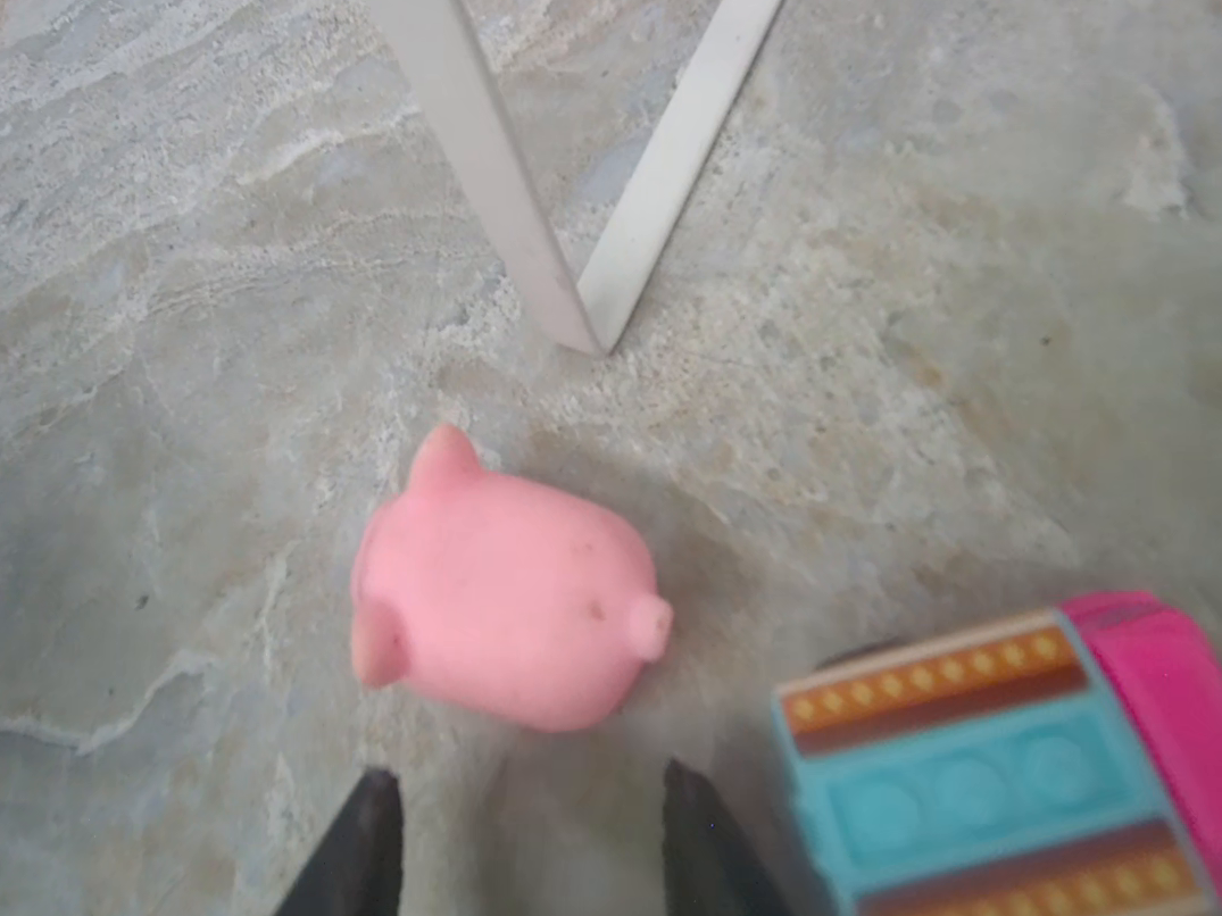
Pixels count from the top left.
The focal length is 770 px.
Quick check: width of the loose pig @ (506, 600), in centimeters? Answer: 4.0 centimeters
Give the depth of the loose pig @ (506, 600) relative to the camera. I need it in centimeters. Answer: 9.6 centimeters
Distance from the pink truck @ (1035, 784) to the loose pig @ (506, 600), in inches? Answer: 2.2 inches
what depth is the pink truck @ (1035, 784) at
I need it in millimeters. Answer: 69 millimeters
